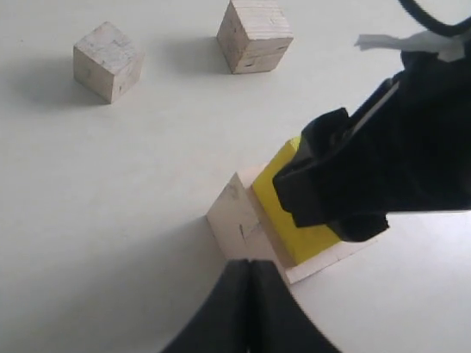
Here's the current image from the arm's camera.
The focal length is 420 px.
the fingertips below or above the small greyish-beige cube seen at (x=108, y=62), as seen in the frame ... Below.
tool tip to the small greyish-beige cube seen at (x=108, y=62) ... 269 mm.
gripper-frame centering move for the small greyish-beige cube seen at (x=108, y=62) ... Left 111 mm, up 40 mm.
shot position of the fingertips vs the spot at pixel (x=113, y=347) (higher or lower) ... Higher.
